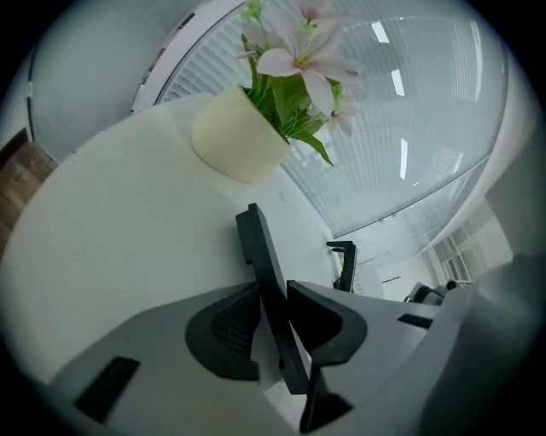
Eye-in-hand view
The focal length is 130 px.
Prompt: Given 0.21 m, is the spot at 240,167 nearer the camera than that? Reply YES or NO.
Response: YES

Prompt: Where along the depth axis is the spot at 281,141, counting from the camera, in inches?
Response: 5 in, roughly.

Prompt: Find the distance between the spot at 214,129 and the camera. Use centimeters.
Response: It's roughly 10 cm from the lens.

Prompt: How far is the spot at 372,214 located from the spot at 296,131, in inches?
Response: Just about 30 in.

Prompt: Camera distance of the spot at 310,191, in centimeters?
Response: That's 51 cm.

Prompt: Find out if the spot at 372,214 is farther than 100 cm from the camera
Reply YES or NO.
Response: NO

